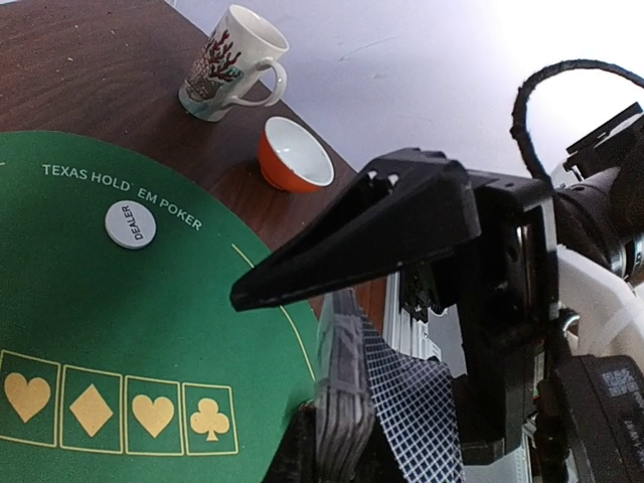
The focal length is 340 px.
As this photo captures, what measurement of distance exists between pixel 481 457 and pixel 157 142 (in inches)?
15.31

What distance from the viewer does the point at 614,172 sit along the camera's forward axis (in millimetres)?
129

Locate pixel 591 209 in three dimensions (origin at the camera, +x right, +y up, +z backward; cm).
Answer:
(11.0, 1.8, -11.4)

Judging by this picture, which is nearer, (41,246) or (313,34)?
(41,246)

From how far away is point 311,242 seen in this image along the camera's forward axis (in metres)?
0.119

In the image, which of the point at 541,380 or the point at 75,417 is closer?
the point at 541,380

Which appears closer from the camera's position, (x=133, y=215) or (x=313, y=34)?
(x=133, y=215)

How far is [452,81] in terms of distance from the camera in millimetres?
572

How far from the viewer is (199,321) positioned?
265 millimetres

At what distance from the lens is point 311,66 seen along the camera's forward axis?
0.603 meters

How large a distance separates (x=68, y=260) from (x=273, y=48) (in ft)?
0.990

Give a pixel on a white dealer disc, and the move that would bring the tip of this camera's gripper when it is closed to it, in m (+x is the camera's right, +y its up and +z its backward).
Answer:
[132,223], offset (-0.171, 0.076, -0.161)

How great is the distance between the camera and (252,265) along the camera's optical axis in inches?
13.44

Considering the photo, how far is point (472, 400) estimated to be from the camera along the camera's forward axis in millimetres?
130

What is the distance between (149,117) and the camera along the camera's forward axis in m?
0.332

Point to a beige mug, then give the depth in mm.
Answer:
(226, 61), 336 mm

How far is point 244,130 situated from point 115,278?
1.005 feet

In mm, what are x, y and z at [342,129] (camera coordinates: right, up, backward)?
(23, 253, -672)

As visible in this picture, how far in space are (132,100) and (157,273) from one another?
8.80 inches
